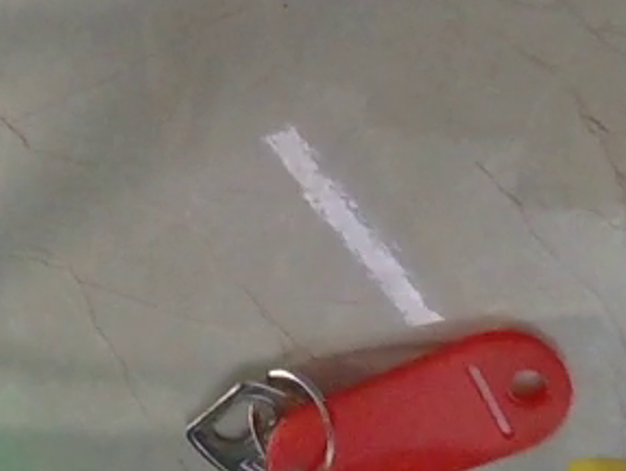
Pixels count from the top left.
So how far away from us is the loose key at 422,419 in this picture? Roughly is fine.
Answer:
The depth is 13 cm.
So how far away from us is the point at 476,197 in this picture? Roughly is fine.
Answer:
The depth is 12 cm.
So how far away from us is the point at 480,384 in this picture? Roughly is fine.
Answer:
The depth is 13 cm.
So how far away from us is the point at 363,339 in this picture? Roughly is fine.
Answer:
The depth is 13 cm.
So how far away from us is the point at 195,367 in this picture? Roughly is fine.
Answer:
The depth is 14 cm.
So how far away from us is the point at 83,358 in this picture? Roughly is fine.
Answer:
The depth is 14 cm.
